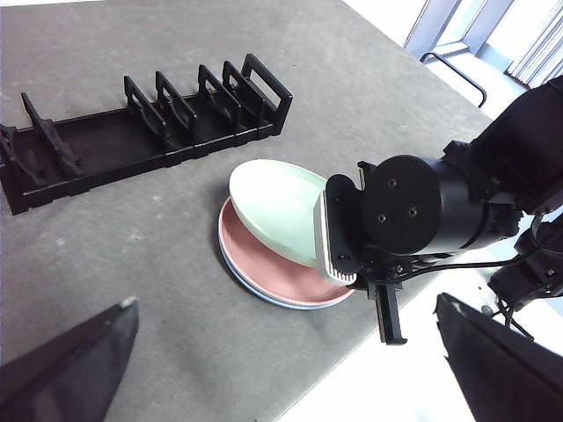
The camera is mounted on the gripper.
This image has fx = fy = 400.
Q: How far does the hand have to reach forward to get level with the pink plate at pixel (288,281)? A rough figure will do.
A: 33 cm.
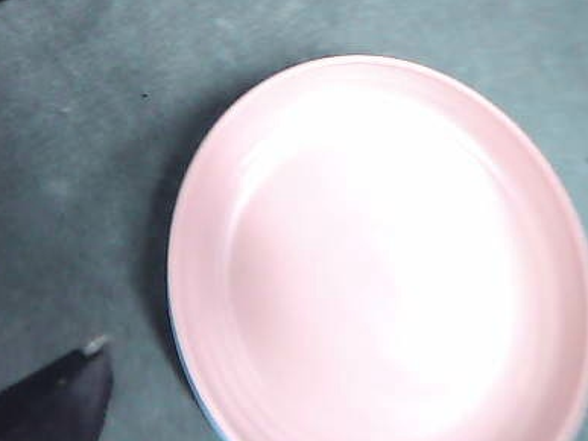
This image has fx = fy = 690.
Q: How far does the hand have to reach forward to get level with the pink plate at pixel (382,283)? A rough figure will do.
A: 17 cm.
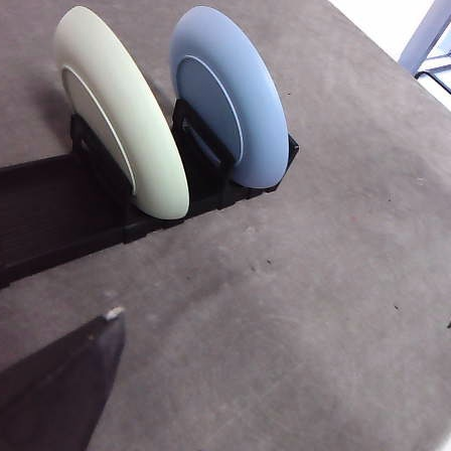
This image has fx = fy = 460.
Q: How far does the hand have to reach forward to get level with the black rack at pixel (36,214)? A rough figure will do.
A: 30 cm.
